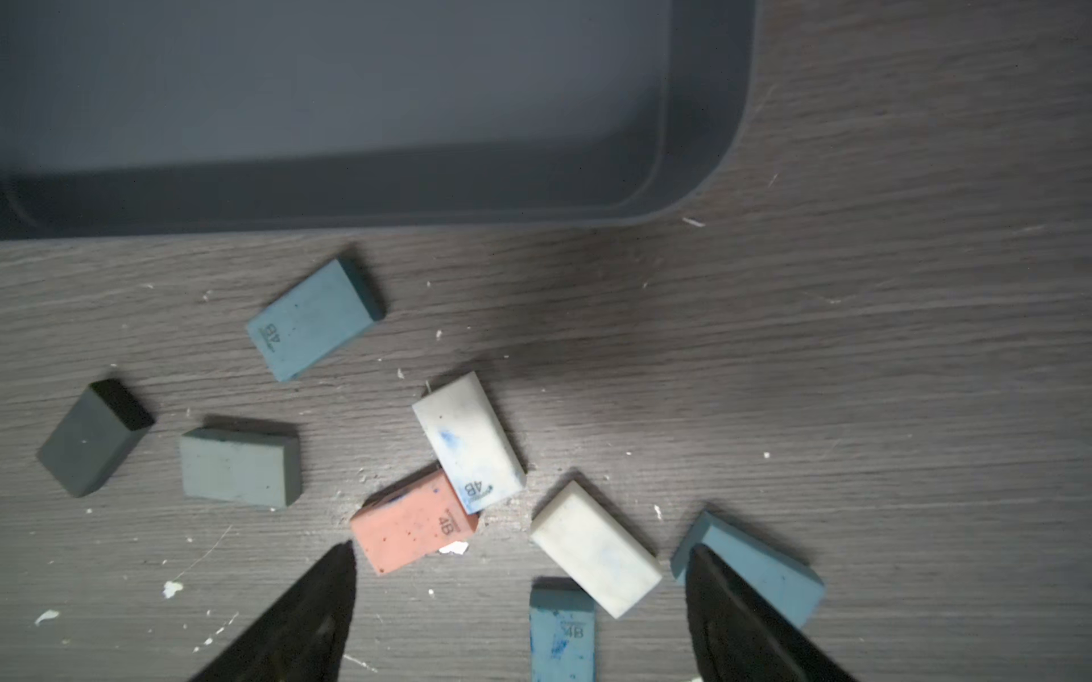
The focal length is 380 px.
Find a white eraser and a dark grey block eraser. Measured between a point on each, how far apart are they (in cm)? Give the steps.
White eraser: pixel (578, 533), depth: about 13.9 cm
Dark grey block eraser: pixel (108, 422), depth: about 15.8 cm
Difference across the image: about 19.5 cm
Depth difference = 15.8 - 13.9 = 1.9 cm
Straight-line distance = sqrt(difference across the image^2 + depth difference^2) = sqrt(19.5^2 + 1.9^2) = 19.6 cm
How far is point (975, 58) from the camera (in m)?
0.111
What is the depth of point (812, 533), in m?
0.137
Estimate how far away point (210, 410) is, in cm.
16.2
